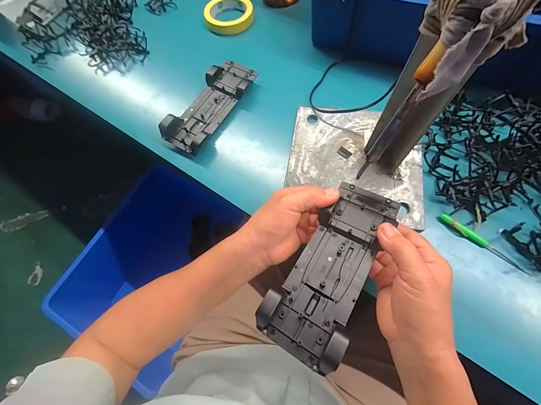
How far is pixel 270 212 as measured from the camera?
0.268 m

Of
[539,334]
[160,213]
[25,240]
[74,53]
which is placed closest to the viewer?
[539,334]

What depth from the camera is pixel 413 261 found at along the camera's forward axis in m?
0.225

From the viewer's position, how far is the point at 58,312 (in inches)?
30.23

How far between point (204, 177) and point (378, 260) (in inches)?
10.67

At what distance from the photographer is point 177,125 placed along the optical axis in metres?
0.411

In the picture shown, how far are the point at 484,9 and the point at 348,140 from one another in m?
0.237

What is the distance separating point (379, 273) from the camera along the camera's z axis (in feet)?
0.940

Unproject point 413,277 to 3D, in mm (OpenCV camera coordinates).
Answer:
(126, 67, 221)

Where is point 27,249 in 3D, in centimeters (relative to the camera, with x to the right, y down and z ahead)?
(-115.8, 22.6, 119.5)

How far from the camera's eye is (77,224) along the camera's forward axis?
4.103ft

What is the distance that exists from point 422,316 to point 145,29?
684mm

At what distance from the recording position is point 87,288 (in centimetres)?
81.8

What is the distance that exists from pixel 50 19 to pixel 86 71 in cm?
16.6

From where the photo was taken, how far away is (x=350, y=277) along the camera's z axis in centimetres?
25.4

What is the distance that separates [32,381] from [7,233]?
136.9 cm

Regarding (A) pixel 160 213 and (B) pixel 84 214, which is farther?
(B) pixel 84 214

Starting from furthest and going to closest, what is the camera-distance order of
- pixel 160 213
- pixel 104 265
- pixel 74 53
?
pixel 160 213 > pixel 104 265 > pixel 74 53

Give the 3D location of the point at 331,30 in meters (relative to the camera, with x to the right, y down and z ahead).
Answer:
(0.107, -0.301, 0.439)

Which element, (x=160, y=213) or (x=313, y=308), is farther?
(x=160, y=213)

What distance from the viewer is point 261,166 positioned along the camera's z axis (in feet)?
1.308

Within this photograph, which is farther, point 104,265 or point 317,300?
point 104,265

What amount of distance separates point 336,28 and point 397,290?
0.432 meters
